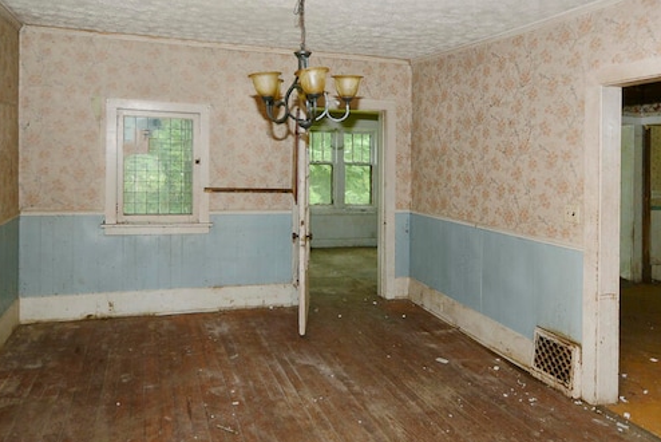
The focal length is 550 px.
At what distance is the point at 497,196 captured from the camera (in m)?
4.61

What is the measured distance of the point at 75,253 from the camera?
16.6 ft

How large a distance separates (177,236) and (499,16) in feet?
11.2

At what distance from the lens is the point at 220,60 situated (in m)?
5.39

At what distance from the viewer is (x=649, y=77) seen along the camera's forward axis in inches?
125

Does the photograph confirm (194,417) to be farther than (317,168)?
No

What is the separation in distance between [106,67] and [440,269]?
372 cm

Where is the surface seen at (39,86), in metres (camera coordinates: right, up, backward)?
(-2.60, 1.20, -4.86)

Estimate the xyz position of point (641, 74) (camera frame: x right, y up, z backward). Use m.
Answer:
(1.75, 0.83, -3.20)

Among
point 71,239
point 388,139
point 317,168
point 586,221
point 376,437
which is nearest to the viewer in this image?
point 376,437

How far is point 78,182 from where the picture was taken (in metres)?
5.01

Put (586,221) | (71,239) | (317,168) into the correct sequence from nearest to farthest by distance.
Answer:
(586,221) < (71,239) < (317,168)

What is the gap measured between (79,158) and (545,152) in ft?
13.0

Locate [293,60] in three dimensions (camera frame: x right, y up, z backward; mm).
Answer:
(-375, 1618, -5614)

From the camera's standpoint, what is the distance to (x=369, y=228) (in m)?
10.5

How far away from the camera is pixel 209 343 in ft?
14.8

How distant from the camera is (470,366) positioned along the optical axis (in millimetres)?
4155

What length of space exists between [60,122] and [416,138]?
139 inches

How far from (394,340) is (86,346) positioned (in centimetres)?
253

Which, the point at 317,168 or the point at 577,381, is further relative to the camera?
the point at 317,168

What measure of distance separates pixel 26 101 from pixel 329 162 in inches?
238

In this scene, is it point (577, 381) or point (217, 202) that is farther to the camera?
point (217, 202)

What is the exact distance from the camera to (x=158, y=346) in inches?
173
